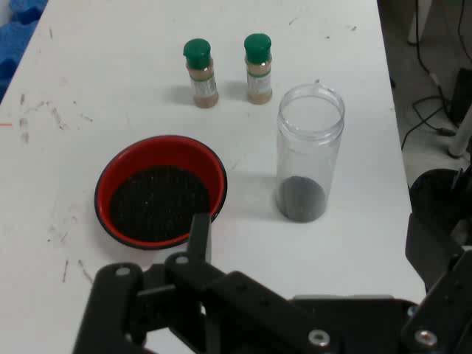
Query: Camera distance of the red bowl @ x=184, y=153 (centimetres)?
Result: Approx. 56.6 centimeters
Query: Before the grasp: does the jar @ x=197, y=48 fit within a 2 centimeters grip aperture?
Result: No
Query: how far is the jar @ x=197, y=48 from the red bowl @ x=184, y=153 in real life
I need it in centimetres.
Result: Approx. 14.0 centimeters
Query: Report the longest visible dimension of the jar @ x=197, y=48. I need it in centimetres.
Result: Approx. 10.2 centimeters
